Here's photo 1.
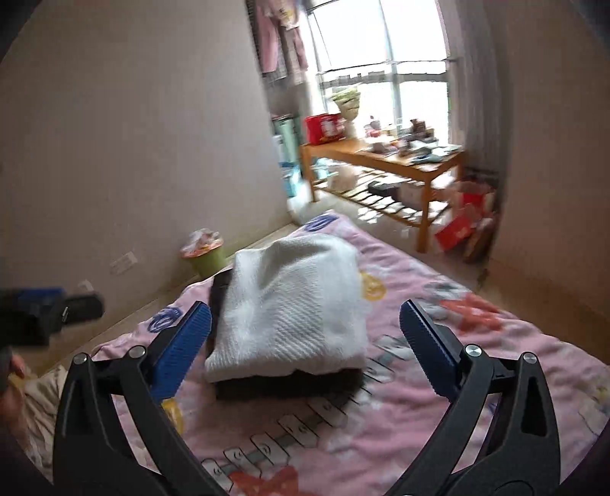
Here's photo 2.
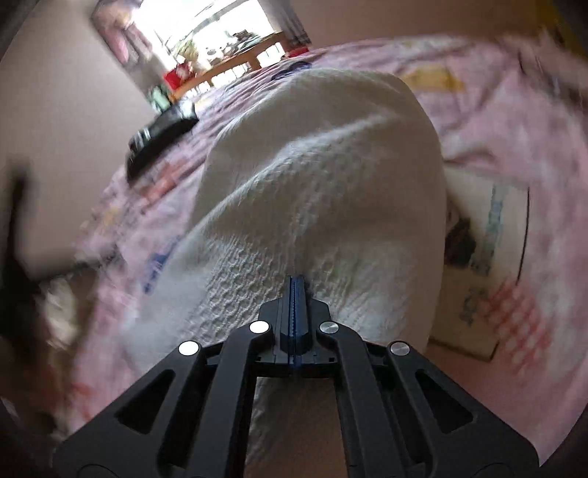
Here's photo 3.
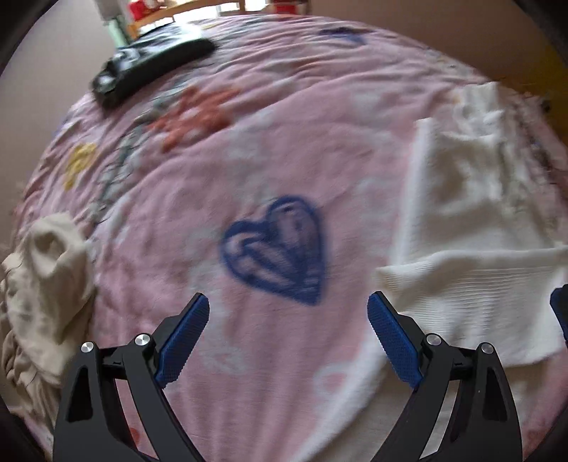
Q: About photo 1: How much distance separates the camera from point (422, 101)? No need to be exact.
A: 1.4 m
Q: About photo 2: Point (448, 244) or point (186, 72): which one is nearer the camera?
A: point (448, 244)
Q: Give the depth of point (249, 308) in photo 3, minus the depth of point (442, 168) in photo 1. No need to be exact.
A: -0.8 m
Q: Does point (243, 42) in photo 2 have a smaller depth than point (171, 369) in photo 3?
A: nope
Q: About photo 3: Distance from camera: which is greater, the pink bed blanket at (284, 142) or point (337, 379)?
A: the pink bed blanket at (284, 142)
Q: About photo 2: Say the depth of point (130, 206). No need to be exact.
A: 0.5 m
